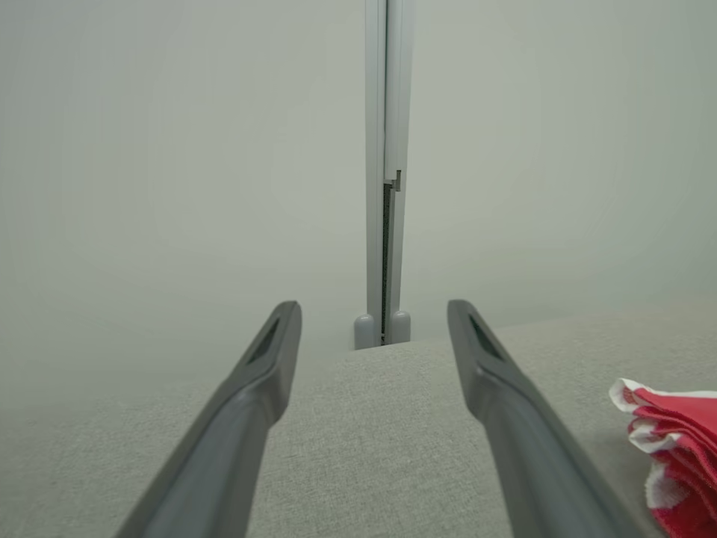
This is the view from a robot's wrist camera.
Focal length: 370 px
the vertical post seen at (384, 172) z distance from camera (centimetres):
62.1
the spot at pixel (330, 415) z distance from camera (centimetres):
27.5
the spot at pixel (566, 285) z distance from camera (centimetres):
77.8
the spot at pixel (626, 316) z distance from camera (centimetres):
42.3
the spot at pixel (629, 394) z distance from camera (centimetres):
20.9
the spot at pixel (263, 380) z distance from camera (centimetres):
7.6
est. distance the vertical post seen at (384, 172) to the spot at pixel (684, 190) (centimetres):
69.6
